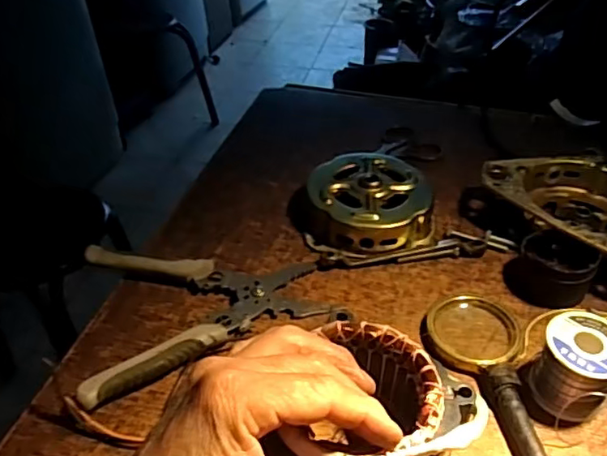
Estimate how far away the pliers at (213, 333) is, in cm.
43.4
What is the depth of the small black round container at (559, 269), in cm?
46.0
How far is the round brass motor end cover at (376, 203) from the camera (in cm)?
51.8
